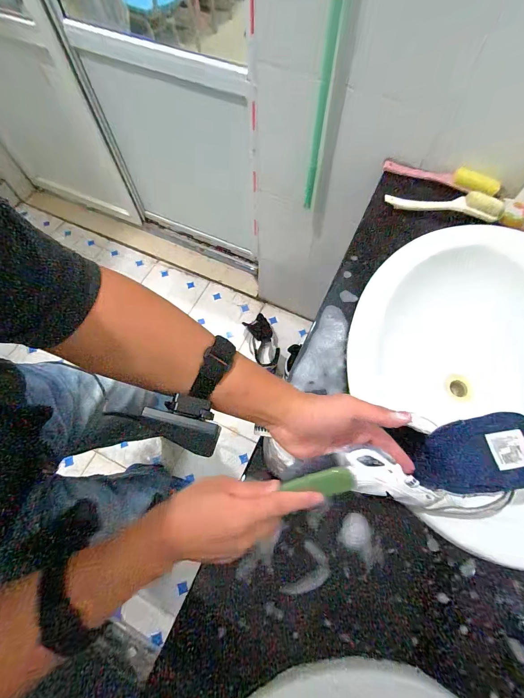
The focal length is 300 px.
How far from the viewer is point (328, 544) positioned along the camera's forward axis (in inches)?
14.82

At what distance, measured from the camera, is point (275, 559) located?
37.5 centimetres

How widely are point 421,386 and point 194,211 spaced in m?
1.26

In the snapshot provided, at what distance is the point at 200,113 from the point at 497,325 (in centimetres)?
106.8

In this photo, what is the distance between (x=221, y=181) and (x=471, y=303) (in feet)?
3.46

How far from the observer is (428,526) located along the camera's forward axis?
0.38 metres

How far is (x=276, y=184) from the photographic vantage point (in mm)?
1134

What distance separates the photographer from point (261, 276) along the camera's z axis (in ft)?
4.67

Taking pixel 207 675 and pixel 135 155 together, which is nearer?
pixel 207 675

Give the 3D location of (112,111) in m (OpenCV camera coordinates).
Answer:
(-0.559, -0.891, 1.105)

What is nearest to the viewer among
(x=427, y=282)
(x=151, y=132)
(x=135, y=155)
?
(x=427, y=282)

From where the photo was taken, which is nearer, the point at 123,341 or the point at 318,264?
the point at 123,341

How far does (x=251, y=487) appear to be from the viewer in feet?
1.00

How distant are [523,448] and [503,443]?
1.7cm

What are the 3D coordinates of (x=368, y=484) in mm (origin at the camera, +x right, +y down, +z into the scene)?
(115, 146, 318)

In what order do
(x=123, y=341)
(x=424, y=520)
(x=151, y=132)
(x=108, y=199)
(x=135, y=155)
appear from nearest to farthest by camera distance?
(x=123, y=341)
(x=424, y=520)
(x=151, y=132)
(x=135, y=155)
(x=108, y=199)

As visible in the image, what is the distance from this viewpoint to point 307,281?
1344 mm

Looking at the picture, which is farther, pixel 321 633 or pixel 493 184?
pixel 493 184

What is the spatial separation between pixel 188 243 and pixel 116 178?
1.355 feet

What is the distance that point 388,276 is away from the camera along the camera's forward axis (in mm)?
549

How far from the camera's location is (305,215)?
120.0cm

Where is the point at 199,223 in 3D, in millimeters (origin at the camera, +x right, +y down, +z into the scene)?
(-301, -610, 1433)

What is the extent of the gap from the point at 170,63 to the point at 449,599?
1.30m
